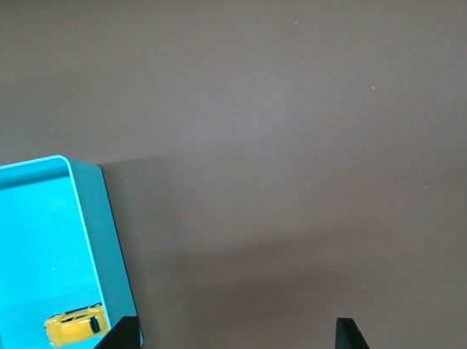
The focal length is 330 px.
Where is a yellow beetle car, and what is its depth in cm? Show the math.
Position in the image: (72, 327)
Opposite edges: (72, 310), (80, 340)
Apparent size = √((80 − 72)² + (340 − 310)²) = 31 px
Physical size ≈ 4.9 cm
Depth = focal length × physical size / apparent size = 330 × 4.9 / 31 = 52.2 cm
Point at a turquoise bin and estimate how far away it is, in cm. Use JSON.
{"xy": [53, 258], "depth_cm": 52.7}
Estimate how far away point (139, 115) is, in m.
0.505
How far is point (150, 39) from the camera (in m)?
0.495
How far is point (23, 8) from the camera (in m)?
0.488
